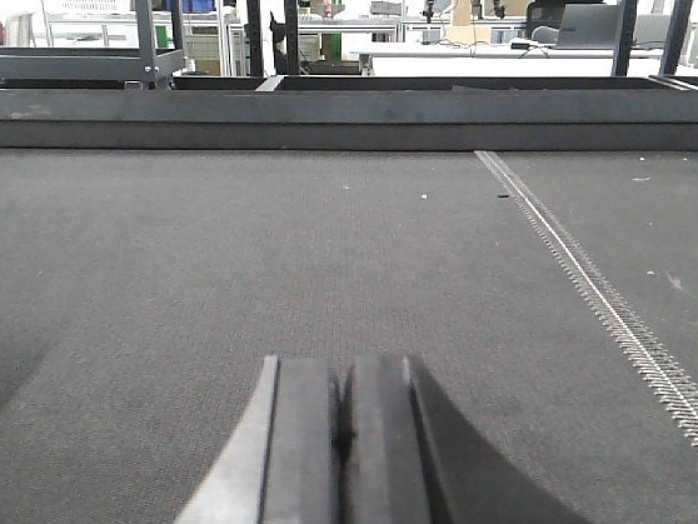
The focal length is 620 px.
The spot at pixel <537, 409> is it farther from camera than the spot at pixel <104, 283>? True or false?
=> False.
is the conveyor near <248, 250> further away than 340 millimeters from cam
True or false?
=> True.
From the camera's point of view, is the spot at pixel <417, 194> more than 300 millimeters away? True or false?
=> True.
